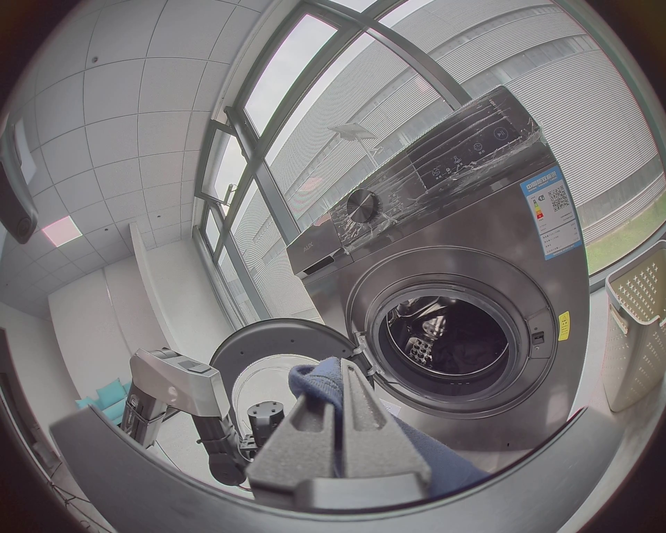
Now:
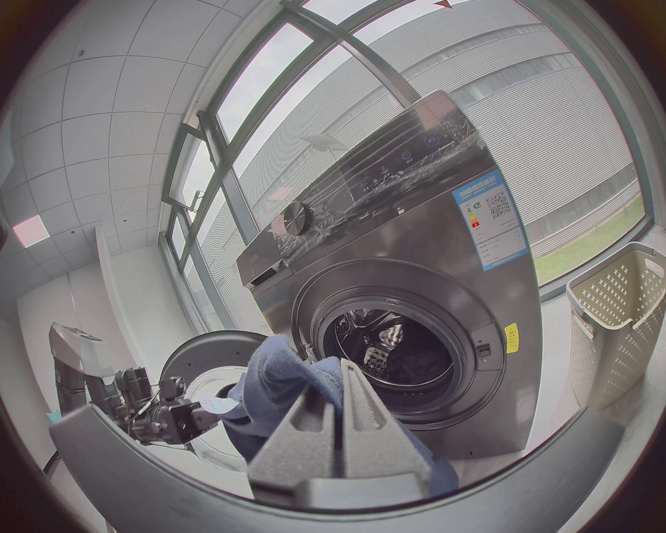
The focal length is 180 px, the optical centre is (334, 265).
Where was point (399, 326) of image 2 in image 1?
[441, 317]
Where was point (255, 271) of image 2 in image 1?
[309, 259]
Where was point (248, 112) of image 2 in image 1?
[277, 105]
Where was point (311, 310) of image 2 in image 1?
[369, 297]
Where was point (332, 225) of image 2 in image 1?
[402, 212]
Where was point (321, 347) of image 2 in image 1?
[376, 335]
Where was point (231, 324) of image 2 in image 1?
[264, 311]
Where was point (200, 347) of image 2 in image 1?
[252, 335]
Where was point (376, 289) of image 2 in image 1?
[442, 277]
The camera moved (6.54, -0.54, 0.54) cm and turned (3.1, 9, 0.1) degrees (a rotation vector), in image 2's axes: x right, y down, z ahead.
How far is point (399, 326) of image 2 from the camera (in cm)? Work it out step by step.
Match in image 1: (441, 317)
Lens distortion: too large to triangulate
Estimated depth ≈ 58.6 cm
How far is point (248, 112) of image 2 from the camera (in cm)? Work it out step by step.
Match in image 1: (277, 105)
Lens distortion: too large to triangulate
Estimated depth ≈ 122.8 cm
